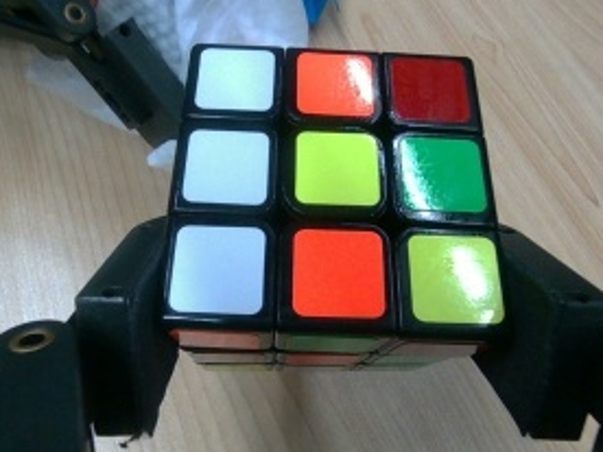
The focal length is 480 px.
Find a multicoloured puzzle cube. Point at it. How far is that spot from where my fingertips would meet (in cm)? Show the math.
Where the fingertips would meet: at (309, 256), depth ≈ 11.2 cm
Multicoloured puzzle cube: at (333, 258), depth ≈ 6.9 cm
Ahead = object depth − fingertip depth = 6.9 − 11.2 = -4.3 cm
Right of the fingertips ≈ 0.0 cm
Down from the fingertips ≈ -0.2 cm
Distance = √(ahead² + right² + down²) = √((-4.3)² + 0.0² + (-0.2)²) = 4.3 cm
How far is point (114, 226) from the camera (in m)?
0.197
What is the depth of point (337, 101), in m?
0.080
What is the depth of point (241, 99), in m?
0.080
